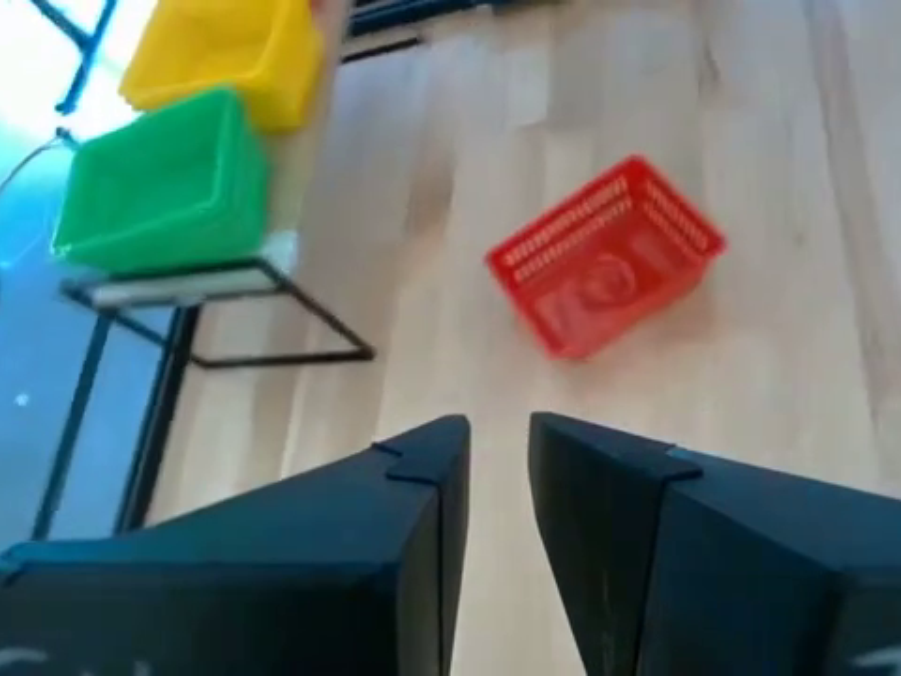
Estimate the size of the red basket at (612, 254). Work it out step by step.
Actual span ≈ 15.7 cm
Edges: (522, 317), (686, 205)
Apparent span = √((686 - 522)² + (317 - 205)²) = 199 px
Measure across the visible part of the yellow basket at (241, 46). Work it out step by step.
Actual span ≈ 15.9 cm
Edges: (130, 65), (320, 65)
Apparent span = 320 - 130 = 190 px
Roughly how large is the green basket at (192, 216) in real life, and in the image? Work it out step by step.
Actual span ≈ 16.0 cm
Edges: (66, 196), (267, 168)
Apparent span = √((267 - 66)² + (196 - 168)²) = 203 px
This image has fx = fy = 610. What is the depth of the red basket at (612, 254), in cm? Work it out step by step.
Depth = focal length × actual span / apparent span = 610 × 15.7 / 199 = 48.1 cm
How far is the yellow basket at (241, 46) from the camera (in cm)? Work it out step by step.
Depth = focal length × actual span / apparent span = 610 × 15.9 / 190 = 51.0 cm
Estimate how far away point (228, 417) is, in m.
0.61
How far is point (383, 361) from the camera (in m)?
0.57
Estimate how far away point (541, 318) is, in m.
0.53
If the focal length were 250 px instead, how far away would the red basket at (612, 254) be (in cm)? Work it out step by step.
Depth = focal length × actual span / apparent span = 250 × 15.7 / 199 = 19.7 cm
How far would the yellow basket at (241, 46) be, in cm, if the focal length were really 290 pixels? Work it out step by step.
Depth = focal length × actual span / apparent span = 290 × 15.9 / 190 = 24.3 cm
